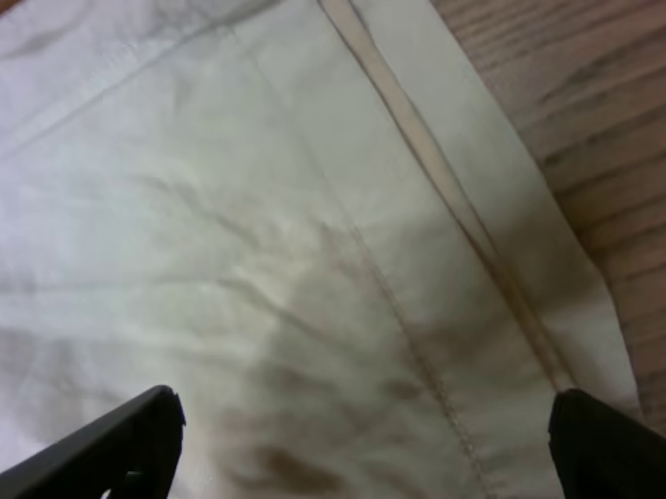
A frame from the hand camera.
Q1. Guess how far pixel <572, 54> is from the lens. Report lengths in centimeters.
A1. 12.4cm

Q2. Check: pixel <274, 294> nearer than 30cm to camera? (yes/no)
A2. Yes

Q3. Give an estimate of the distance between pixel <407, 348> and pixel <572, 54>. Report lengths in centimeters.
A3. 10.3cm

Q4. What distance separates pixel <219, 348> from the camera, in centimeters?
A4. 17.3cm

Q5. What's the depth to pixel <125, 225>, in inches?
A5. 7.1in

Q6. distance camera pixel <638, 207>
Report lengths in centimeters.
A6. 12.3cm

